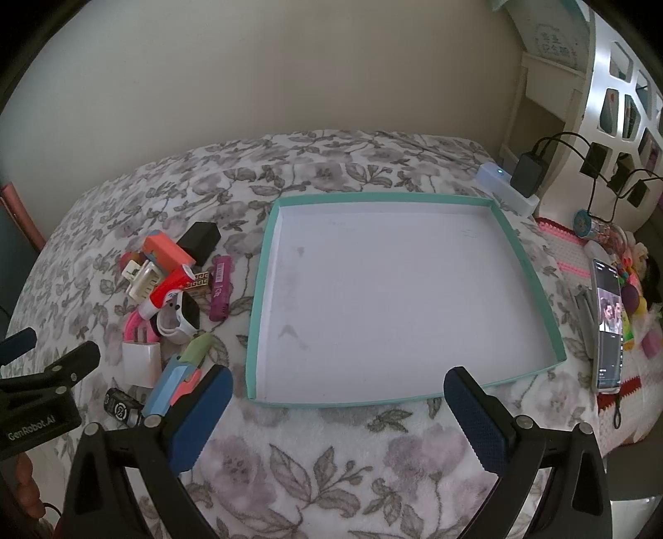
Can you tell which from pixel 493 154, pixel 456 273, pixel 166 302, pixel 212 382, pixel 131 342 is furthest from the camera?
pixel 493 154

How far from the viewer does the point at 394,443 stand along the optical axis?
0.567 ft

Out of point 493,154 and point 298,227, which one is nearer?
point 298,227

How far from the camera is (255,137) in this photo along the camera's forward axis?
1.611ft

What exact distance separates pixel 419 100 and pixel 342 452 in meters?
0.632

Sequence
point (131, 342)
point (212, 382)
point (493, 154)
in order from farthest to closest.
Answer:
point (493, 154)
point (131, 342)
point (212, 382)

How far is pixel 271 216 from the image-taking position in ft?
0.906

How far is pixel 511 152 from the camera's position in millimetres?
438

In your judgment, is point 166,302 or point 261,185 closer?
point 166,302

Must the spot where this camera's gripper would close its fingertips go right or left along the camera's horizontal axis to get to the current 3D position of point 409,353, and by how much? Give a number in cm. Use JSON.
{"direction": "right", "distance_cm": 6.3}

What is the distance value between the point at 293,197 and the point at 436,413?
0.276m

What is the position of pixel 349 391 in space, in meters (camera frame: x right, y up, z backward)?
(0.011, -0.081, -0.197)

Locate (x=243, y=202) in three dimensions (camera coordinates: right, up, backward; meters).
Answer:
(-0.136, 0.133, -0.342)

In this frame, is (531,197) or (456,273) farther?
(531,197)

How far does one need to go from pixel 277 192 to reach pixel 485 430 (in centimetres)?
36.5

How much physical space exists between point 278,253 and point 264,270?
46 millimetres

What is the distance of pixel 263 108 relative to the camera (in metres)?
0.450

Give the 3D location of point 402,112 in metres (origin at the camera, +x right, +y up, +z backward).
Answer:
(0.150, 0.402, -0.453)

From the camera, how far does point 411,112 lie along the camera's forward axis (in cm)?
45.2

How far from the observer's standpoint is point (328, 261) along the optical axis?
0.887 ft

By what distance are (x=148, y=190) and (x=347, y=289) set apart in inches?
19.63

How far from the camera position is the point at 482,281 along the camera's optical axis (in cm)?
25.0

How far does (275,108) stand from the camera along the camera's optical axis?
45.2 centimetres

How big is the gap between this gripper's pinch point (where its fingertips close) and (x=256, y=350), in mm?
99

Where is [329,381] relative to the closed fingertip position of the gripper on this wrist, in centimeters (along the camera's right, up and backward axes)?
(-0.6, -3.7, -7.3)

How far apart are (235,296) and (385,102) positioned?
0.506 metres

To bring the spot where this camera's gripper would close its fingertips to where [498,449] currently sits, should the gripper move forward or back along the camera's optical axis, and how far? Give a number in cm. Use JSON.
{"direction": "back", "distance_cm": 7.4}
